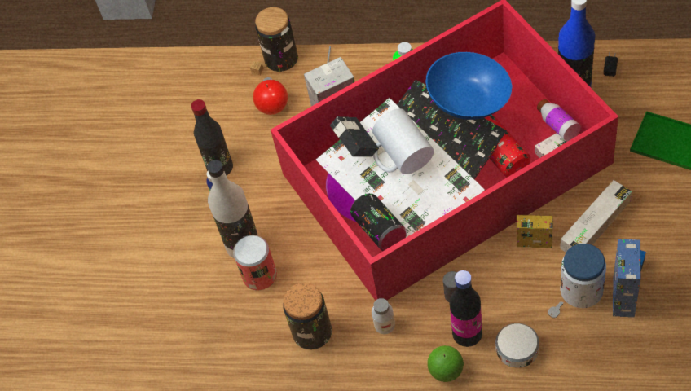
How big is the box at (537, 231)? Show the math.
Physical span ≈ 7.1 cm
Opposite edges: (517, 231), (552, 231)
Span in the image = 552 - 517 = 35 px
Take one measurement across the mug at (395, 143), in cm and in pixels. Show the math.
Physical span ≈ 12.8 cm
Opposite edges: (378, 120), (415, 170)
Span in the image = √((415 - 378)² + (170 - 120)²) = 62 px
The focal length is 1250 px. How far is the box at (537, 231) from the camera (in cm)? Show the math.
Distance = focal length · physical span / span in the image = 1250 · 7.1 / 35 = 253.6 cm
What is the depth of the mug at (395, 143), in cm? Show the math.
Distance = focal length · physical span / span in the image = 1250 · 12.8 / 62 = 258.1 cm
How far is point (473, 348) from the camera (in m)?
2.498
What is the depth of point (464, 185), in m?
2.604
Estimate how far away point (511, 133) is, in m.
2.766
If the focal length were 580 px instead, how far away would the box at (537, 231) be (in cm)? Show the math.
Distance = focal length · physical span / span in the image = 580 · 7.1 / 35 = 117.7 cm
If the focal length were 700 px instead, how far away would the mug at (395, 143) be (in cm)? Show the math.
Distance = focal length · physical span / span in the image = 700 · 12.8 / 62 = 144.5 cm
